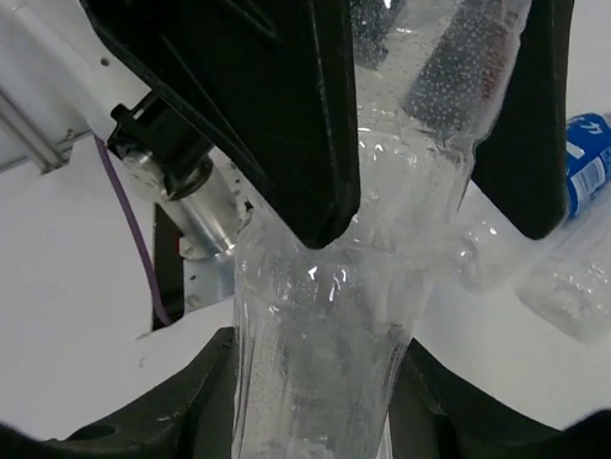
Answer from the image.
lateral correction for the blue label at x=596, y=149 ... right
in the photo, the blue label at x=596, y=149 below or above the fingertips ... above
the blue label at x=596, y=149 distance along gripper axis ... 228mm
